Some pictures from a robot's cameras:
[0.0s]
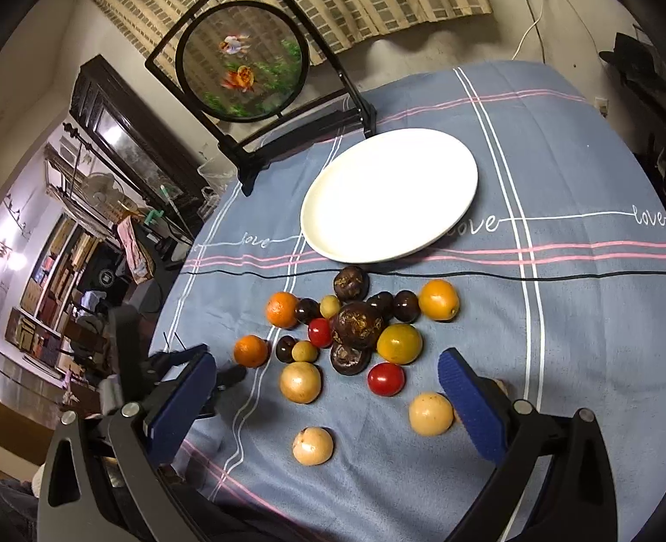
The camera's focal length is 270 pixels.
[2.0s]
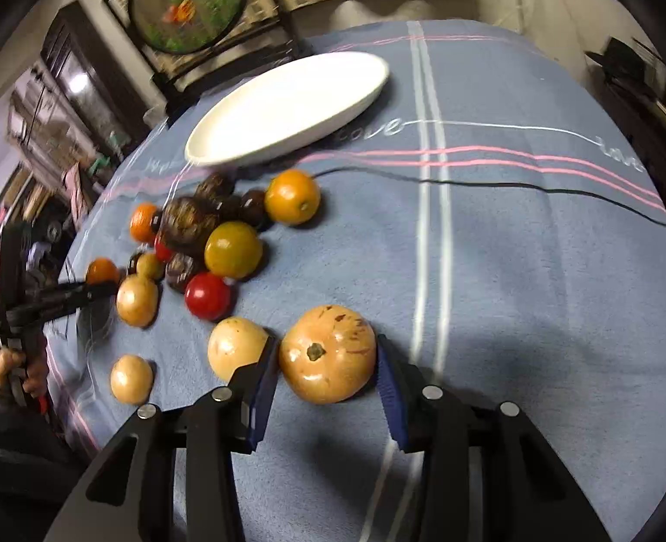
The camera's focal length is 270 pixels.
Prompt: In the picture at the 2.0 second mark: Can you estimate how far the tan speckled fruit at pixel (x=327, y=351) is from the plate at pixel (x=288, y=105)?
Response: 0.315 m

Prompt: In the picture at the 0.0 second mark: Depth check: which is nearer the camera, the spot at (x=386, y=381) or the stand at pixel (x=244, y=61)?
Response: the spot at (x=386, y=381)

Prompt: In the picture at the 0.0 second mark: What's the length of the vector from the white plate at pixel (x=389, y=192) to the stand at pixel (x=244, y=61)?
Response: 0.406 m

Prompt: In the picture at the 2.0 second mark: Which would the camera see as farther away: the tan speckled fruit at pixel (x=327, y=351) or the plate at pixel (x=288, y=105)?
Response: the plate

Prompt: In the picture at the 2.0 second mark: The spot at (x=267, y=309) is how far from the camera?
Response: 0.158 m

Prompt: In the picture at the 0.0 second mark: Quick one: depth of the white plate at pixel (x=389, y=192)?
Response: 0.368 m

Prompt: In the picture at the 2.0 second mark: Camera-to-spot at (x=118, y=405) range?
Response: 0.154 m

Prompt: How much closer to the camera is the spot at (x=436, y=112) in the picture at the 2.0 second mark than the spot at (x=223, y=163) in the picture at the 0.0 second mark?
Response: 0.975 m

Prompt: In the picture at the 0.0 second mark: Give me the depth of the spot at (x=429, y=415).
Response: 0.177 m

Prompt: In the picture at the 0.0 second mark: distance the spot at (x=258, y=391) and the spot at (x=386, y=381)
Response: 0.176 m

